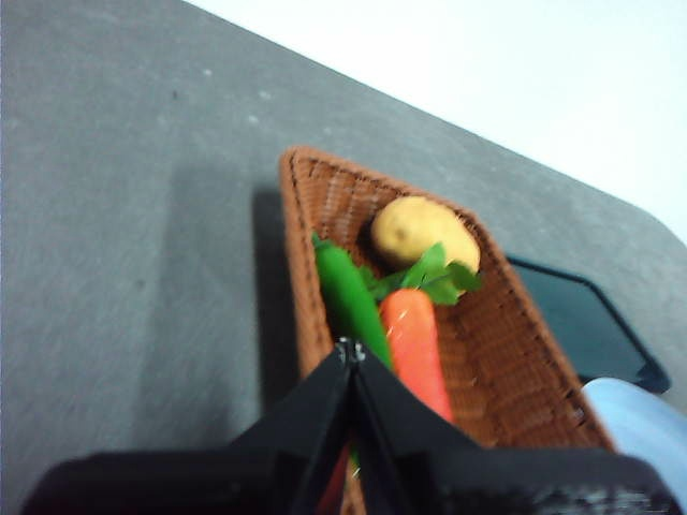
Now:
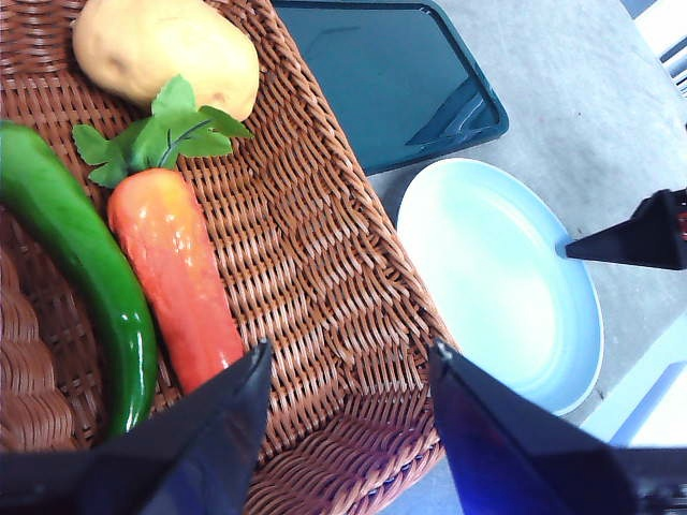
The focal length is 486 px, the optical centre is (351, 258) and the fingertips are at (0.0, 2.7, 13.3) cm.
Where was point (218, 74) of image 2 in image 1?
[458, 254]
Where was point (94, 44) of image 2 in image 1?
[391, 221]
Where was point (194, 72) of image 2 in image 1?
[447, 246]
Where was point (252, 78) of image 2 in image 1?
[476, 265]
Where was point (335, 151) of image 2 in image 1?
[533, 321]
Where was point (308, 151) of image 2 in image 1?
[509, 320]
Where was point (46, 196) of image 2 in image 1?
[350, 285]
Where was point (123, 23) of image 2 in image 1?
[412, 211]
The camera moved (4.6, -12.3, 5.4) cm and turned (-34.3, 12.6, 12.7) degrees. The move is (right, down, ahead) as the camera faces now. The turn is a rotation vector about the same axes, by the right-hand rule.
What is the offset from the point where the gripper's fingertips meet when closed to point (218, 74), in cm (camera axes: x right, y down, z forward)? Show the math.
In image 1: (458, 254)
Lens distortion: small
With the camera's turn undone = (458, 254) rotated by (34.3, -12.6, -12.7) degrees = (317, -91)
Shift in y = -91 - 74 = -165 px
Pixels from centre = -91 - 258 = -349 px
Depth = (focal length * move down - pixels from centre * move ahead) / shift = (486 * (-12.3) - (-349) * 5.4) / (-165) = (-5977.8 - (-1884.6)) / (-165) = -4093.2 / (-165) = 24.8 cm
Right of the camera = (x - centre x) * depth / focal length = (218 - 351) * 24.8 / 486 = -6.8 cm
Down from the camera = (y - centre y) * depth / focal length = (74 - 258) * 24.8 / 486 = -9.4 cm
Offset = (right, down, depth) - fingertips = (-6.8, -9.4, 24.8) - (0.0, 2.7, 13.3) = (-6.8, -12.1, 11.5) cm
Between the fingers? no
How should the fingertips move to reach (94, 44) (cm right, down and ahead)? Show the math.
In image 1: (391, 221)
Lens distortion: small
With the camera's turn undone = (391, 221) rotated by (34.3, -12.6, -12.7) degrees = (225, -129)
Shift in y = -129 - 44 = -173 px
Pixels from centre = -129 - 258 = -387 px
Depth = (focal length * move down - pixels from centre * move ahead) / shift = (486 * (-12.3) - (-387) * 5.4) / (-173) = (-5977.8 - (-2089.8)) / (-173) = -3888 / (-173) = 22.5 cm
Right of the camera = (x - centre x) * depth / focal length = (94 - 351) * 22.5 / 486 = -11.9 cm
Down from the camera = (y - centre y) * depth / focal length = (44 - 258) * 22.5 / 486 = -9.9 cm
Offset = (right, down, depth) - fingertips = (-11.9, -9.9, 22.5) - (0.0, 2.7, 13.3) = (-11.9, -12.6, 9.2) cm
Between the fingers? no
